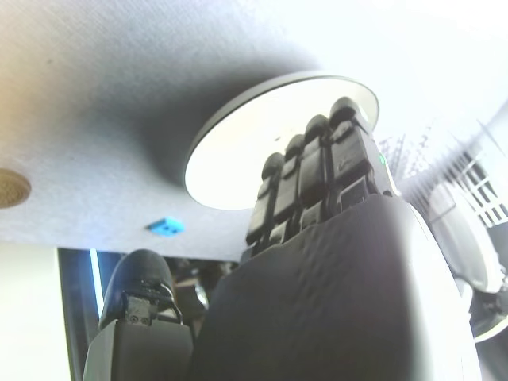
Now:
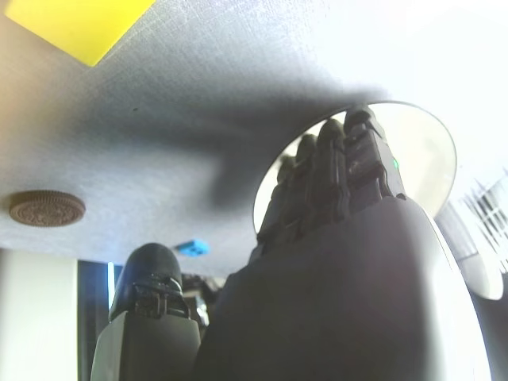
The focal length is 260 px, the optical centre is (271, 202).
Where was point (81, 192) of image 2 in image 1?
[20, 167]
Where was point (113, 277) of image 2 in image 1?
[97, 266]
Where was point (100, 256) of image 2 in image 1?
[68, 241]
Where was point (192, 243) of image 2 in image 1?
[164, 221]
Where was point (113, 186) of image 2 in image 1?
[54, 159]
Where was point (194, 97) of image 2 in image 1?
[114, 42]
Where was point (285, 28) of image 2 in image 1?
out of view
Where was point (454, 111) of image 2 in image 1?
[413, 53]
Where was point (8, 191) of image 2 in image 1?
out of view
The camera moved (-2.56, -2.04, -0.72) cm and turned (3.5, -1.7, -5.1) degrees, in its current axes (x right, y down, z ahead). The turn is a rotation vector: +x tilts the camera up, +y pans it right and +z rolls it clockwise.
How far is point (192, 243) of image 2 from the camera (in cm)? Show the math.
In image 1: (164, 221)
Lens distortion: small
Corrected for the turn = (164, 221) rotated by (-3.5, 1.7, 5.1) degrees = (170, 228)
Parallax in x = 170 - 192 = -22 px
Pixels from centre = 170 - 271 = -101 px
Depth = (focal length * move right - pixels from centre * move ahead) / parallax = (260 * (-2.56) - (-101) * (-0.72)) / (-22) = (-665.6 - 72.72) / (-22) = -738.32 / (-22) = 33.6 cm
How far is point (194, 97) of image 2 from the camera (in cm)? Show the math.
In image 1: (114, 42)
Lens distortion: small
Corrected for the turn = (114, 42) rotated by (-3.5, 1.7, 5.1) degrees = (143, 53)
Parallax in x = 143 - 194 = -51 px
Pixels from centre = 143 - 271 = -128 px
Depth = (focal length * move right - pixels from centre * move ahead) / parallax = (260 * (-2.56) - (-128) * (-0.72)) / (-51) = (-665.6 - 92.16) / (-51) = -757.76 / (-51) = 14.9 cm
